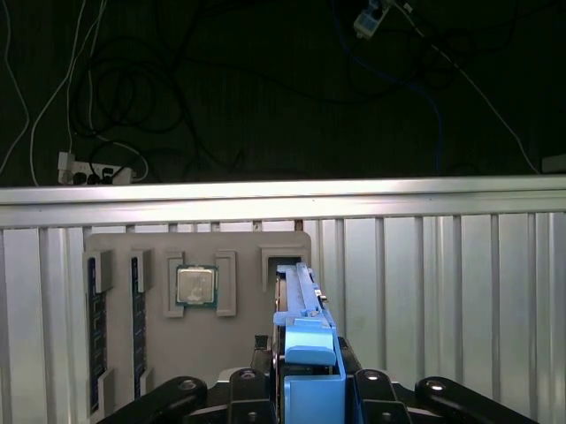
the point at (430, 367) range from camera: 35.2 centimetres
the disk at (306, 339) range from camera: 12.4 centimetres
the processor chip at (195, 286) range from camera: 31.4 centimetres
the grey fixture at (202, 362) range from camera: 32.7 centimetres
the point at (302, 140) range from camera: 117.3 centimetres
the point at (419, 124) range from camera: 119.7 centimetres
